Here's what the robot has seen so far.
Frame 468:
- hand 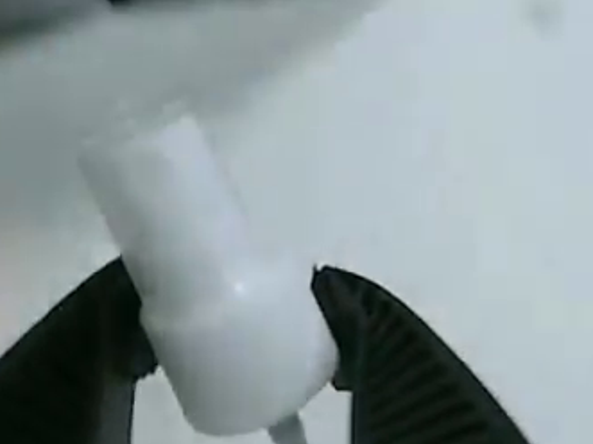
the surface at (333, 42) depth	447 mm.
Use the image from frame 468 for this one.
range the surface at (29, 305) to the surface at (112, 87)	133 mm.
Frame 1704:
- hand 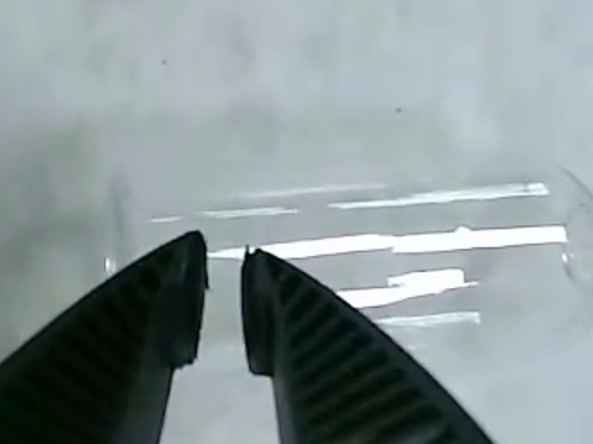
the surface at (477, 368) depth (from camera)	197 mm.
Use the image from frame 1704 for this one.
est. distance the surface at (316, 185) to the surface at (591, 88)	76 mm.
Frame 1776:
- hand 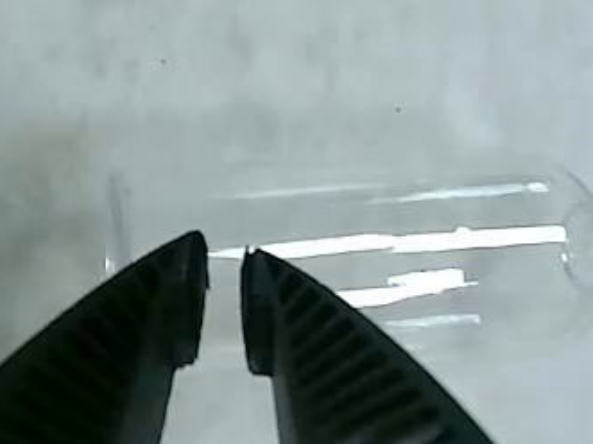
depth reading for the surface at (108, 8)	170 mm.
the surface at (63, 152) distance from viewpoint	169 mm.
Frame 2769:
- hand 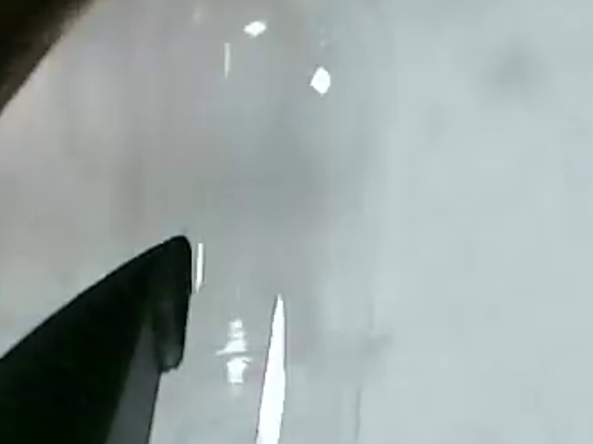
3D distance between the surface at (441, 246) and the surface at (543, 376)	43 mm.
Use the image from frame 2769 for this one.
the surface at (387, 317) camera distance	181 mm.
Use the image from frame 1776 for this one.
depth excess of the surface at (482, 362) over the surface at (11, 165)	27 mm.
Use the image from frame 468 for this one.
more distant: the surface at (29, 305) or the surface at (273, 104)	The surface at (273, 104).
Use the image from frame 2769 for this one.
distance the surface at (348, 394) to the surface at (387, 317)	20 mm.
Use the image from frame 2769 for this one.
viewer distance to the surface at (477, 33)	163 mm.
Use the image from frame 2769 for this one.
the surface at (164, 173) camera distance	163 mm.
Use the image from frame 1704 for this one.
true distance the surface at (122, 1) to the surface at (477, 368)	118 mm.
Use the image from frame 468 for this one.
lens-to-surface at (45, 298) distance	364 mm.
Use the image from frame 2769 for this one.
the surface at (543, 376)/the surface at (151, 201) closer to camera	The surface at (151, 201).
